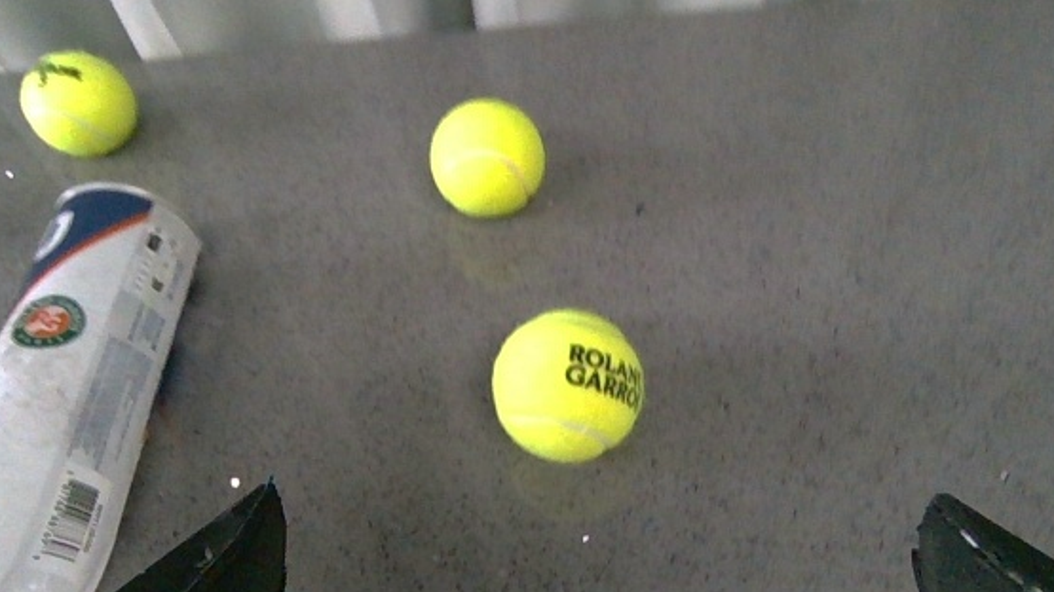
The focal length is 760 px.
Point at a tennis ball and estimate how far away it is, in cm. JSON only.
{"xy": [568, 369], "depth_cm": 32.1}
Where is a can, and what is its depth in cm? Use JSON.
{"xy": [23, 492], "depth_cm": 29.6}
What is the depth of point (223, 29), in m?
0.624
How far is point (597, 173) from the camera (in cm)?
48.9
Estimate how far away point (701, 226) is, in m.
0.451
